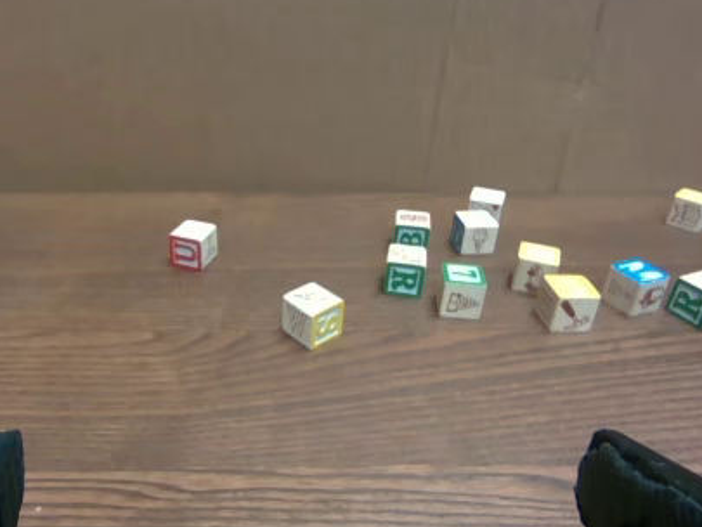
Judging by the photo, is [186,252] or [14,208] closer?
[186,252]

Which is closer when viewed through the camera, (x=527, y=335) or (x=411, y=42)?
(x=527, y=335)

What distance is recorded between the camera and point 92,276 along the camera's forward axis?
1.458 ft

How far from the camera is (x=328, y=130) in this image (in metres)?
0.608

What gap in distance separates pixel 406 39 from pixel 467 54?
0.064 meters

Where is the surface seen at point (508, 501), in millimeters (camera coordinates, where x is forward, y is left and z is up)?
(297, -79, -121)

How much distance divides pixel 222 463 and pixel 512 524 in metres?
0.149

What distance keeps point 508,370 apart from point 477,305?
0.197 feet

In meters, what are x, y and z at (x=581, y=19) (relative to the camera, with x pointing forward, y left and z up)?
(0.575, -0.221, 0.237)

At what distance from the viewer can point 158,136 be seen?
59.7 cm

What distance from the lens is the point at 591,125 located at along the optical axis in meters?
0.633

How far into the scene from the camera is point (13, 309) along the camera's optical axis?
0.397 m

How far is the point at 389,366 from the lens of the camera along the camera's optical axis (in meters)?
0.379

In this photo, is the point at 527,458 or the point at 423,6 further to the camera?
the point at 423,6

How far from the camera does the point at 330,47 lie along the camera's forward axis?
56.4 cm

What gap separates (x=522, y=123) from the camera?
62.3 cm

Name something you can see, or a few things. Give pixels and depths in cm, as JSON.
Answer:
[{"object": "brown wall", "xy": [241, 68], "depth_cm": 56.7}]

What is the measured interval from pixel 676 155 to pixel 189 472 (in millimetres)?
621
